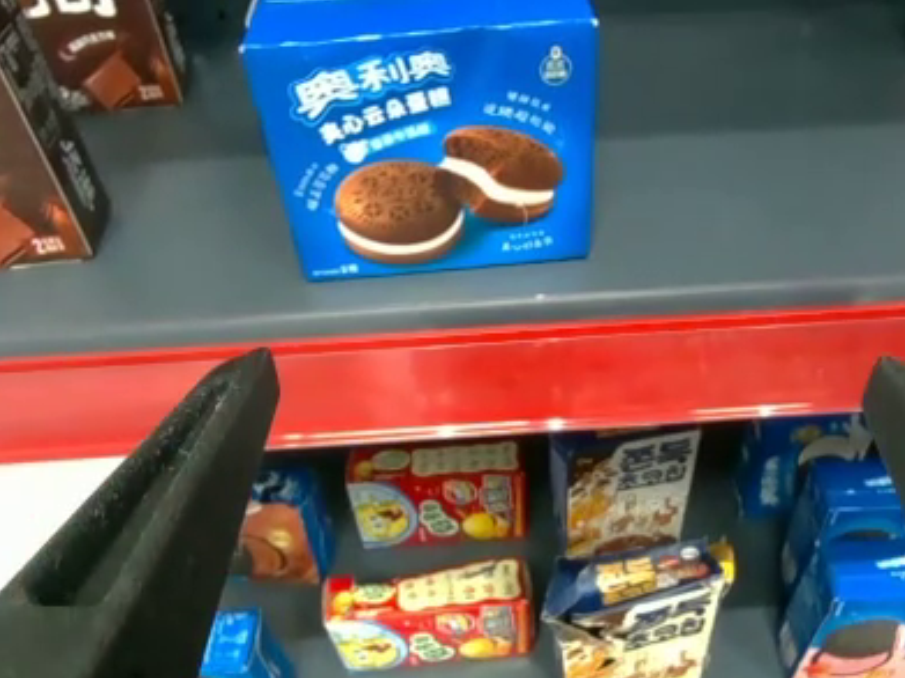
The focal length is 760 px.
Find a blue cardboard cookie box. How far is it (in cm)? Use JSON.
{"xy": [424, 139], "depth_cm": 25.0}
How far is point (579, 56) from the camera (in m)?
0.233
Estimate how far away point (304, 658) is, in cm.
61.4
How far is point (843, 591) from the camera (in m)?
0.511
